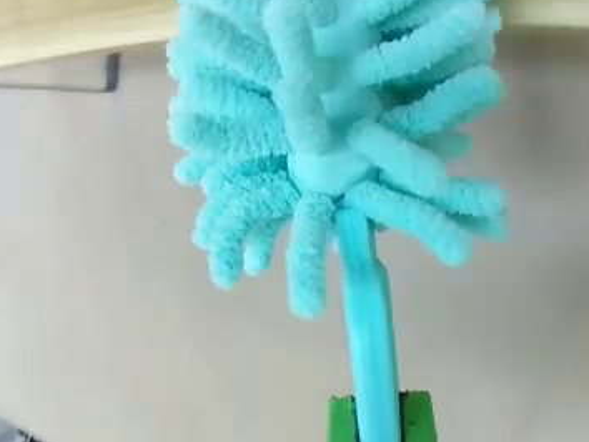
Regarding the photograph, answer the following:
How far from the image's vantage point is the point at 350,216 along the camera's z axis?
0.12 metres

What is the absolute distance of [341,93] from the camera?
0.368ft

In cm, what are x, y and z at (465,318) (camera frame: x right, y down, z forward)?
(9.7, 5.5, 33.2)

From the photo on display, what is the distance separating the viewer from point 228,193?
0.409 ft

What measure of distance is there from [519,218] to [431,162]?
219mm

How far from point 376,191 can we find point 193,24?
2.02 inches

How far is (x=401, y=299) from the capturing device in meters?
0.36

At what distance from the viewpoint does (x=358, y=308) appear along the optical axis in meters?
0.12

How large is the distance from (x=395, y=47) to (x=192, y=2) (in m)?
0.04

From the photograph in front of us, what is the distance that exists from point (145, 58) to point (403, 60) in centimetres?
34.7

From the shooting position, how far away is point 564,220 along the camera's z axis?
0.960 feet

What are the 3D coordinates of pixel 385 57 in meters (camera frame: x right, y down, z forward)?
(0.017, -0.031, 0.111)

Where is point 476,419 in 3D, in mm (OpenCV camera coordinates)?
(106, 117, 332)

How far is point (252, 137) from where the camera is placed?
122 mm

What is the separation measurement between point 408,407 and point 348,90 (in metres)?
0.07

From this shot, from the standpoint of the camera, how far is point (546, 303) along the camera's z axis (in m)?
0.30

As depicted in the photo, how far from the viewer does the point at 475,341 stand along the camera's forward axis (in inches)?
12.98
